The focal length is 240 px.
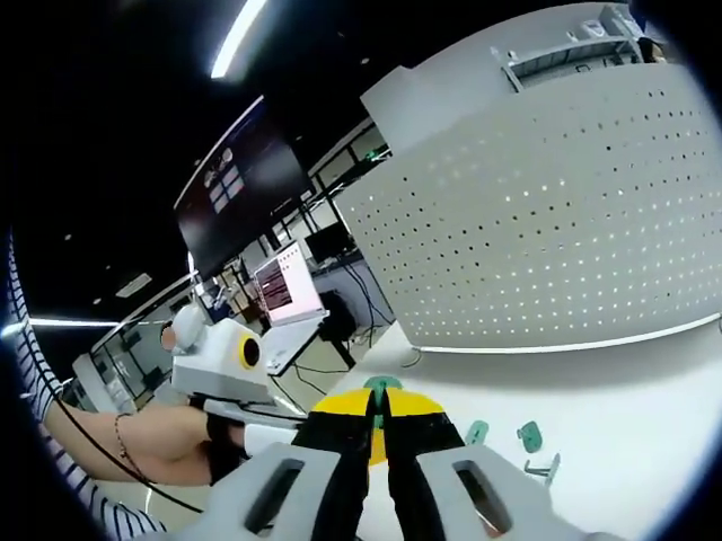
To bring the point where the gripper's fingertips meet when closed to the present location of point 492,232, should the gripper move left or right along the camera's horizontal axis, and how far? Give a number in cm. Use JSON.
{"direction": "right", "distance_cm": 14.6}

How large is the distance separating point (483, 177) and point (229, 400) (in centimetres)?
34.6

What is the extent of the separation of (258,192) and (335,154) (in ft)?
12.626

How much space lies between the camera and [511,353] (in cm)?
35.9

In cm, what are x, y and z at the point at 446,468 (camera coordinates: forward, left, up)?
(4.6, -1.9, -5.1)

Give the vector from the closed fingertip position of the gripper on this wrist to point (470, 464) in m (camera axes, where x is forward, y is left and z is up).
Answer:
(-0.080, -0.015, 0.003)

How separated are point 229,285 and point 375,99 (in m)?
3.861

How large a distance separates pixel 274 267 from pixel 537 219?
29.93 inches

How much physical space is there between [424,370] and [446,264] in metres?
0.224

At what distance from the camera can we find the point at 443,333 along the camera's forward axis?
44.4cm

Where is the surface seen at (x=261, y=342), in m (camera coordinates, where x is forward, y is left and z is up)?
(0.181, 0.097, -0.055)

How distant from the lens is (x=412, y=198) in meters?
0.343

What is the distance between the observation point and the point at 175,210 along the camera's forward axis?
0.669m

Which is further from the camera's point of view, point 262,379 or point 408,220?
point 408,220

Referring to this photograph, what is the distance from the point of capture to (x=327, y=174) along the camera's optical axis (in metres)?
4.189

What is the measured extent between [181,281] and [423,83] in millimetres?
6061

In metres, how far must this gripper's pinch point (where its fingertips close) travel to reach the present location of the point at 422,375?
0.348

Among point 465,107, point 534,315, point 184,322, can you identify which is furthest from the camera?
point 465,107

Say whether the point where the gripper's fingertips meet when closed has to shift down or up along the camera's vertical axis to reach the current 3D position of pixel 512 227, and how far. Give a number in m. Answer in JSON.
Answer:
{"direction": "up", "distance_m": 0.120}

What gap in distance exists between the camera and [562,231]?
0.226 m

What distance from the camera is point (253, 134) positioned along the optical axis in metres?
0.500

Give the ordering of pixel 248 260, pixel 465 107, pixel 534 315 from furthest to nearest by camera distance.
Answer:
pixel 248 260, pixel 465 107, pixel 534 315

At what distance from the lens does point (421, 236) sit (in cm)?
36.7

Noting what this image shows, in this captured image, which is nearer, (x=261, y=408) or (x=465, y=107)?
(x=261, y=408)

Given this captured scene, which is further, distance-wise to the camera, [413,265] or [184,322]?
[413,265]

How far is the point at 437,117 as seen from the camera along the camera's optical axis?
2.178 m

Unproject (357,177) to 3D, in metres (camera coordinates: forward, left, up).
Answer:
(3.910, 0.324, 1.744)
